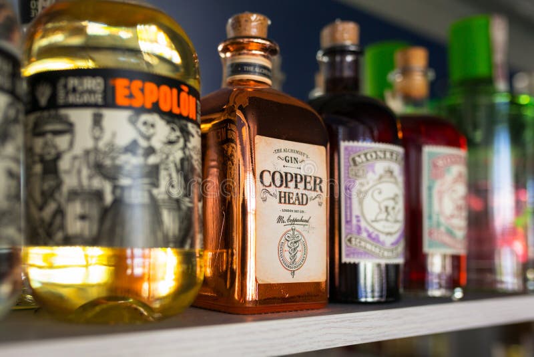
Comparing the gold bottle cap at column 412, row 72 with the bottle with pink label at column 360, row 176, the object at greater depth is the gold bottle cap.
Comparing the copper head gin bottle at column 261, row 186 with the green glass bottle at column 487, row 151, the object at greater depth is the green glass bottle.
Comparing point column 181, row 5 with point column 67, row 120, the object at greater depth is point column 181, row 5.
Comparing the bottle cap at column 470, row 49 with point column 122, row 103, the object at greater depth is the bottle cap at column 470, row 49.
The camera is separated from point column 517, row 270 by 76.0 cm.
